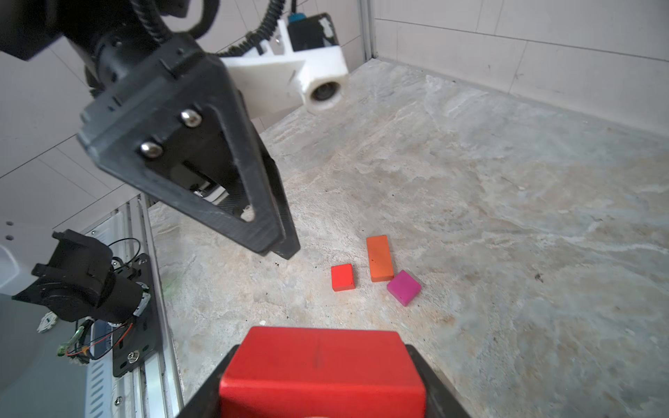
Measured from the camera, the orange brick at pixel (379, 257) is 12.8 in away.
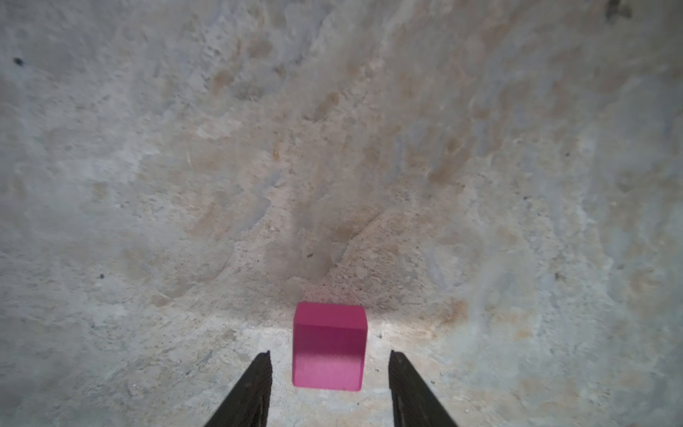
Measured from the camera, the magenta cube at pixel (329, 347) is 3.8 in away.
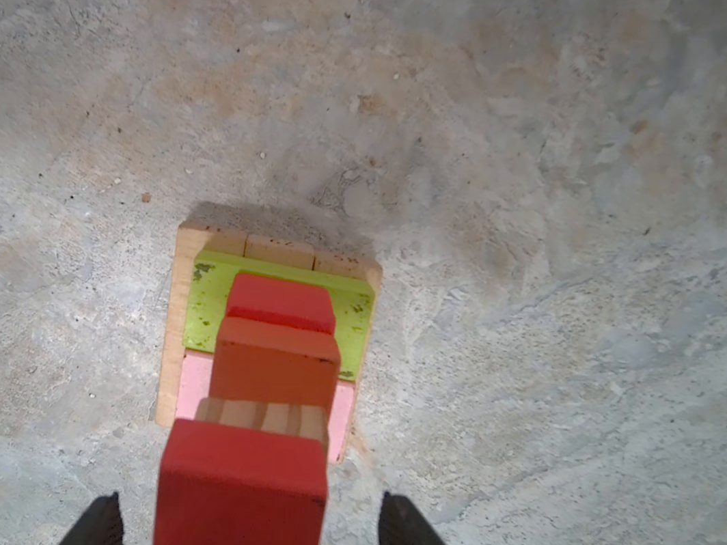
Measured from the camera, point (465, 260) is 7.4 in away.
